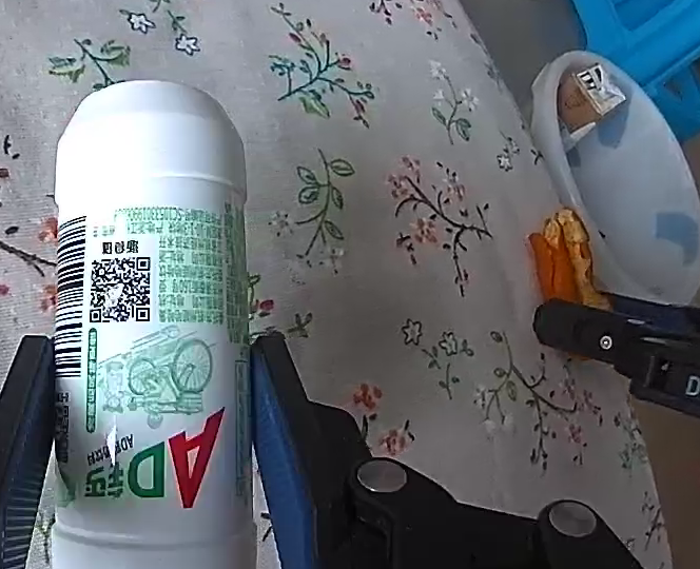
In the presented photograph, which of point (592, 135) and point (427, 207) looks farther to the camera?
point (592, 135)

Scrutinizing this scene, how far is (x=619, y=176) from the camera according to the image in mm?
507

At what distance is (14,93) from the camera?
0.17m

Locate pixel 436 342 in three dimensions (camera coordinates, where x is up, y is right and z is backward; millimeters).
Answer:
(-22, 33, -243)

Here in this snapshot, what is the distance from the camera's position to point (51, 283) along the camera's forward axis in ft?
0.53

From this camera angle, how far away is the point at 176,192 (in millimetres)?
106

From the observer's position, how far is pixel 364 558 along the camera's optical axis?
0.07 metres

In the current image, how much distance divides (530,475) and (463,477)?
0.04m

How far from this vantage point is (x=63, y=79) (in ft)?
0.59

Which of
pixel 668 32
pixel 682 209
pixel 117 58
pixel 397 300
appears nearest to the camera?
pixel 117 58

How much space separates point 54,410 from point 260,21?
0.19 metres

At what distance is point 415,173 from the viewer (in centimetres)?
26.3

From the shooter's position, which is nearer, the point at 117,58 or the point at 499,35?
the point at 117,58

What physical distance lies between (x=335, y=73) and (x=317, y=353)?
115 millimetres

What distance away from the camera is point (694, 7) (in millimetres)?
881

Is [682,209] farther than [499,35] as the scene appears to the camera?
No

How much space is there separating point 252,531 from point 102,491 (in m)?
0.03

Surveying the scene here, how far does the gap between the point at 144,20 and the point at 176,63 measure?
2.0 centimetres

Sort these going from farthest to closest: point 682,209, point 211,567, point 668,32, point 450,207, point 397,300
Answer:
point 668,32 → point 682,209 → point 450,207 → point 397,300 → point 211,567

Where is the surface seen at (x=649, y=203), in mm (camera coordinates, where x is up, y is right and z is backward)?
(55, 252, -493)

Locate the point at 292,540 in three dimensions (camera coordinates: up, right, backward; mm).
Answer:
(-34, -6, -82)

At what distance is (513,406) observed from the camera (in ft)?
0.85
